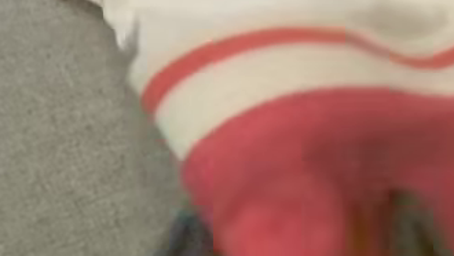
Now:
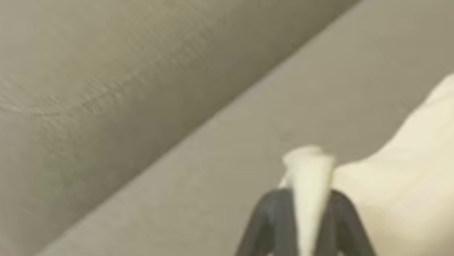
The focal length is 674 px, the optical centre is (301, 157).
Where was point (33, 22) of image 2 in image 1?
out of view
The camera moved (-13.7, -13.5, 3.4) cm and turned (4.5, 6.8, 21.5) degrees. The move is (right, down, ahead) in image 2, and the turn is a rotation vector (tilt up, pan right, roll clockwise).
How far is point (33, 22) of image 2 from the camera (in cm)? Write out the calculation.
In image 1: out of view, so can't triangulate
Depth: about 48.3 cm
